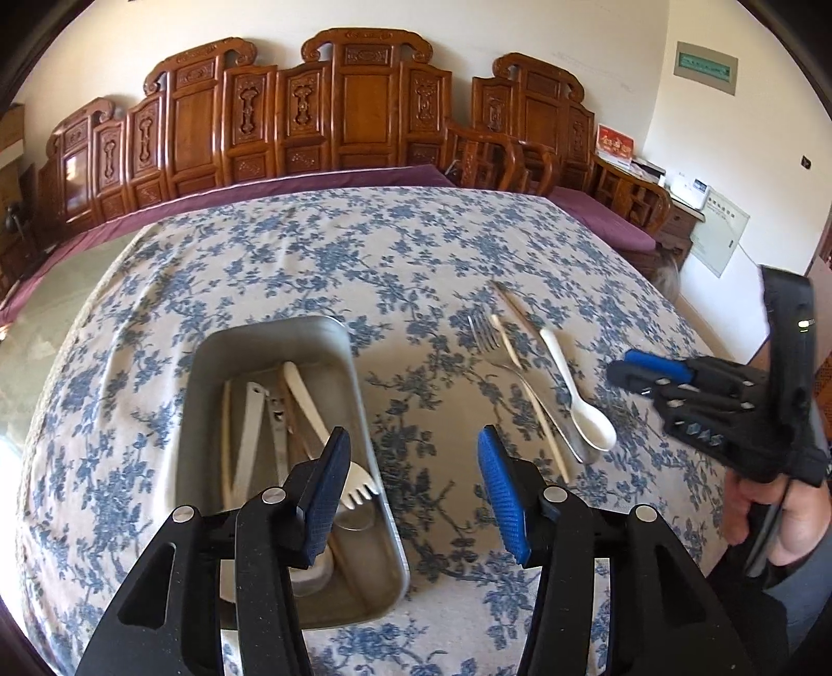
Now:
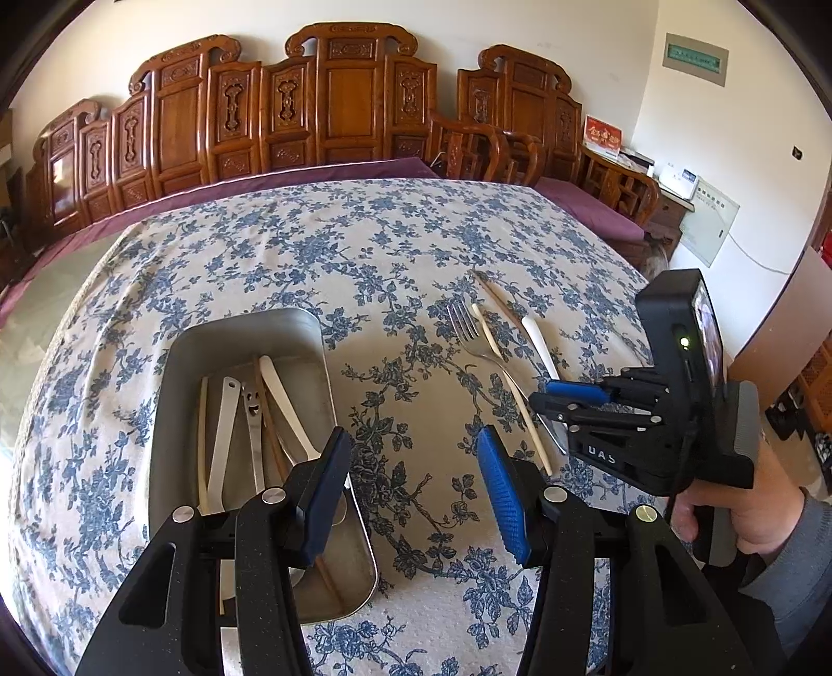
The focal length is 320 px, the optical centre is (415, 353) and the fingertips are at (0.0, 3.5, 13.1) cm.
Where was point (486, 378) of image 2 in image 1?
[506, 388]
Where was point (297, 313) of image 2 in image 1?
[321, 320]
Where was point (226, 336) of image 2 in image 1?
[250, 341]
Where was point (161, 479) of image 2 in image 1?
[186, 483]
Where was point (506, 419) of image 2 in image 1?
[526, 428]
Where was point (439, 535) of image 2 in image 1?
[461, 539]
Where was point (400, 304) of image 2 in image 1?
[421, 313]
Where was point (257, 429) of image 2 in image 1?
[282, 434]
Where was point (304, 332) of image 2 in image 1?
[328, 339]
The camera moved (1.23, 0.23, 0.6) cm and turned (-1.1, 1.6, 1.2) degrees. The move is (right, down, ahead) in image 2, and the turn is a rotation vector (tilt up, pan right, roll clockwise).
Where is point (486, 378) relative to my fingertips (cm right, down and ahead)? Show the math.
Match in image 1: (506, 388)
Lens distortion: too large to triangulate
Estimated depth ~ 27.2 cm
Right of the camera = (x - centre x) * depth / focal length = (486 - 415) * 27.2 / 320 = 6.0 cm
Down from the camera = (y - centre y) * depth / focal length = (378 - 353) * 27.2 / 320 = 2.1 cm
From the fingertips = (right, down, depth) - fingertips = (6.0, 2.1, 27.2) - (0.0, 3.5, 13.1) = (6.0, -1.4, 14.1) cm
If I closed now, would that point be between the fingertips? no
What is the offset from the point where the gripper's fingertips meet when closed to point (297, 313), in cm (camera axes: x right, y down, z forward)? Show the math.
Match in image 1: (321, 320)
Lens distortion: too large to triangulate
Estimated depth ~ 22.8 cm
Right of the camera ~ -8.8 cm
Down from the camera ~ -3.1 cm
From the fingertips = (right, down, depth) - fingertips = (-8.8, -3.1, 22.8) - (0.0, 3.5, 13.1) = (-8.8, -6.6, 9.7) cm
If I closed now, would that point be between the fingertips? no
